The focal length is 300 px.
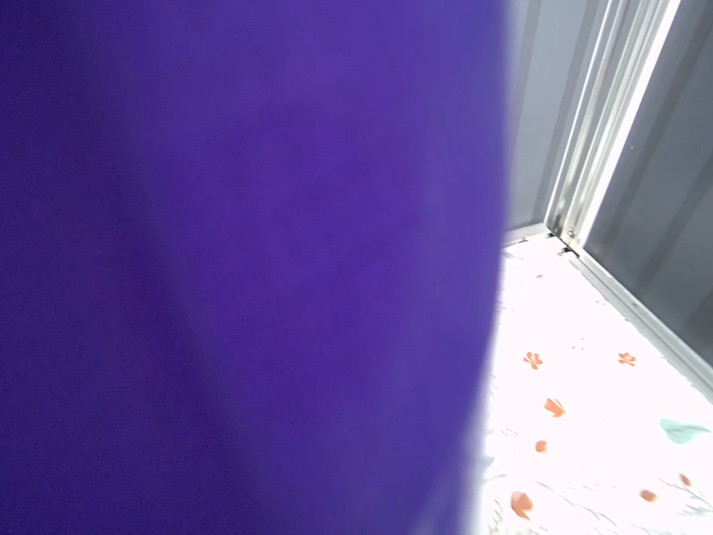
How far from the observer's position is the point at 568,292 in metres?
0.310

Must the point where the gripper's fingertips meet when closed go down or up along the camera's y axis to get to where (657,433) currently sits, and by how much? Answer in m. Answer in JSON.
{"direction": "down", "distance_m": 0.064}

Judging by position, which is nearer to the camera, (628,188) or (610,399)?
(610,399)

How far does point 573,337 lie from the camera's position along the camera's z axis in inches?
10.96

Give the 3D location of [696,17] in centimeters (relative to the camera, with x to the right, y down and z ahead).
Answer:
(26.8, -18.3, 23.0)

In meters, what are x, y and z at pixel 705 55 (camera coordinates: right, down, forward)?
(0.275, -0.156, 0.230)

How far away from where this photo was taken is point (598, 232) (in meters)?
0.375

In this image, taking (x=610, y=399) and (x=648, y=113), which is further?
(x=648, y=113)

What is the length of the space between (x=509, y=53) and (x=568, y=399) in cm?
28.0

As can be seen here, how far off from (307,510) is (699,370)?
392 mm

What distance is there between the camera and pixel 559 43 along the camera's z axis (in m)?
0.276

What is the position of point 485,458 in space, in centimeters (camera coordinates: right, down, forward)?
(9.7, 13.4, 22.8)

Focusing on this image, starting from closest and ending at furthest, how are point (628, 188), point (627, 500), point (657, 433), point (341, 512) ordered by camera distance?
point (341, 512), point (627, 500), point (657, 433), point (628, 188)

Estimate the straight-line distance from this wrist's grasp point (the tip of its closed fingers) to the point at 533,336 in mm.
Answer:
254

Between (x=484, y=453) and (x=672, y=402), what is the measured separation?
0.492 ft

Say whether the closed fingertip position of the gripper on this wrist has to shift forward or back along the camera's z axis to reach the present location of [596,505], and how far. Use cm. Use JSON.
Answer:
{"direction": "forward", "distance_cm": 10.3}

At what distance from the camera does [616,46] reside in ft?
0.897

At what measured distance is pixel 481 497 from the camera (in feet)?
0.697

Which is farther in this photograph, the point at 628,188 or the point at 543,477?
the point at 628,188

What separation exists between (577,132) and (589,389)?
0.844ft

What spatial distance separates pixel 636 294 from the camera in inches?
13.41

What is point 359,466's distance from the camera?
3.63 inches

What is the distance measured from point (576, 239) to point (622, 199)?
2.87 inches

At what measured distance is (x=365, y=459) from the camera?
93 mm

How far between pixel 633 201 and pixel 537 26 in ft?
0.657

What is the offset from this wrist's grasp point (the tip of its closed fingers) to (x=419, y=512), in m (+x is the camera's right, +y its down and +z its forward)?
(0.025, 0.047, 0.032)

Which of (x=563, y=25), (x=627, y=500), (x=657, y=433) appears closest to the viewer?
(x=627, y=500)
